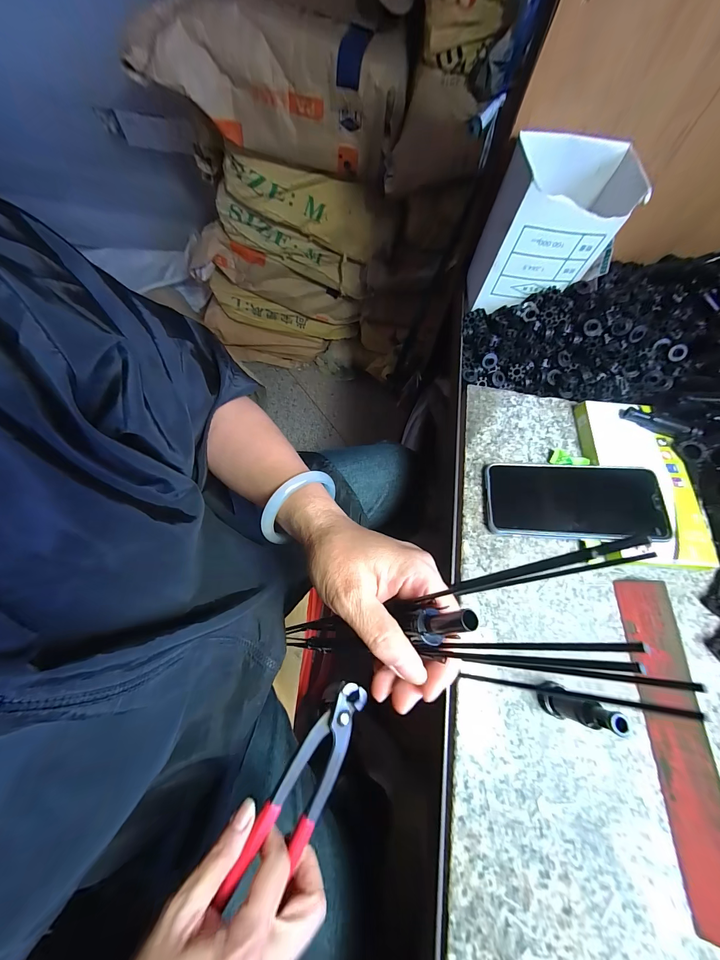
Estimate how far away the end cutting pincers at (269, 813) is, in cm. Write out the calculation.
Opposite edges: (344, 684), (224, 908)
Actual size across the line of sight ≈ 19.3 cm
Size in the image = √((344 − 224)² + (908 − 684)²) = 254 px
Focal length ≈ 320 px
Distance from the camera = focal length × actual size / size in the image = 320 × 19.3 / 254 = 24.3 cm
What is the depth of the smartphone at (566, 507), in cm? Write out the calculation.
Opposite edges: (484, 499), (665, 505)
Actual size across the line of sight ≈ 17.8 cm
Size in the image = √((665 − 484)² + (505 − 499)²) = 181 px
Distance from the camera = focal length × actual size / size in the image = 320 × 17.8 / 181 = 31.5 cm
